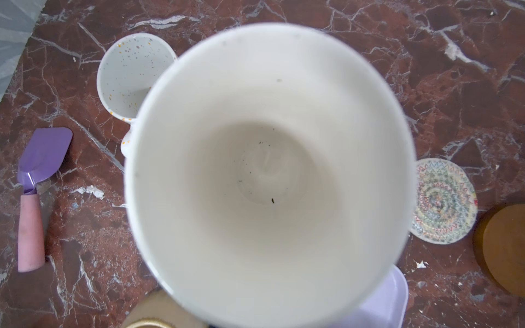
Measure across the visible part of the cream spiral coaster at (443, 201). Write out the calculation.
Real span ≈ 10.6 cm
Edge pixels: (441, 244), (449, 161)
Span in pixels = √((449 - 441)² + (244 - 161)²) = 83 px
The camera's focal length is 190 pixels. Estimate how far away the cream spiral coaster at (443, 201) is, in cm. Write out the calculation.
Distance = focal length × real span / span in pixels = 190 × 10.6 / 83 = 24.3 cm
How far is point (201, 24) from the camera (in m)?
0.31
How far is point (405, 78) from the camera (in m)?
0.28
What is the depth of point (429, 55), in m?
0.28
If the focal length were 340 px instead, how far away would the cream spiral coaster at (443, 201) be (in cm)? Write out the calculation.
Distance = focal length × real span / span in pixels = 340 × 10.6 / 83 = 43.4 cm
